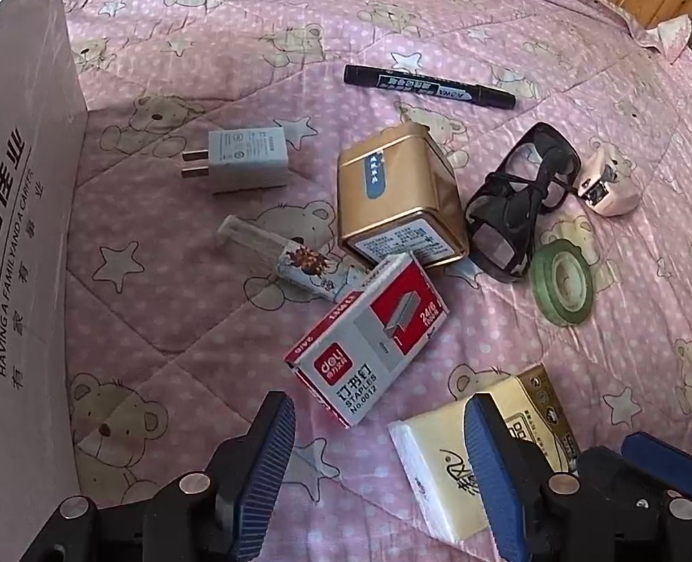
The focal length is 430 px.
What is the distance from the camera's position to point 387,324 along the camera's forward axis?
173 mm

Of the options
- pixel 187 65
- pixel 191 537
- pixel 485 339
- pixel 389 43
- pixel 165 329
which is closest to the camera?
pixel 191 537

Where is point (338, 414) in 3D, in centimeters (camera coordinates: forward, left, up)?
(16.1, 0.4, -5.3)

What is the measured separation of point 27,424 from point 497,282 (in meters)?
0.230

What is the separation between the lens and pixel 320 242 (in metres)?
0.212

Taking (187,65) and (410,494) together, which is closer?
(410,494)

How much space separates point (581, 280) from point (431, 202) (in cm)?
11.9

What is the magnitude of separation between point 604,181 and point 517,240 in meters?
0.104

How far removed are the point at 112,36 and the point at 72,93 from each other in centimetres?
12.5

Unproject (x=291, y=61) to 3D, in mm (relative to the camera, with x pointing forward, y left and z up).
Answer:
(279, 42, 160)

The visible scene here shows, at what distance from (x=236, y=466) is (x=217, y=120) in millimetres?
218

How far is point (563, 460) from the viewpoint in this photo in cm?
15.3

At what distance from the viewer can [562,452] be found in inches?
6.07

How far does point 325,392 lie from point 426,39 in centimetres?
32.4

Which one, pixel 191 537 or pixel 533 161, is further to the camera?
pixel 533 161

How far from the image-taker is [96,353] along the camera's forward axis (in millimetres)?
166

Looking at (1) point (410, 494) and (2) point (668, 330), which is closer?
(1) point (410, 494)

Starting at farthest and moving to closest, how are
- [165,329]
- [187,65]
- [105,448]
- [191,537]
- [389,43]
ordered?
[389,43], [187,65], [165,329], [105,448], [191,537]

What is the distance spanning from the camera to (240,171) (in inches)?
8.20

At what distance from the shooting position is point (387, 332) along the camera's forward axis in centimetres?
17.3

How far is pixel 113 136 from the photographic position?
0.225m

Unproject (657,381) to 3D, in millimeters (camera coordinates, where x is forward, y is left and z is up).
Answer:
(207, -193, -62)

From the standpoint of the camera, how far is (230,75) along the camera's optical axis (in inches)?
10.37
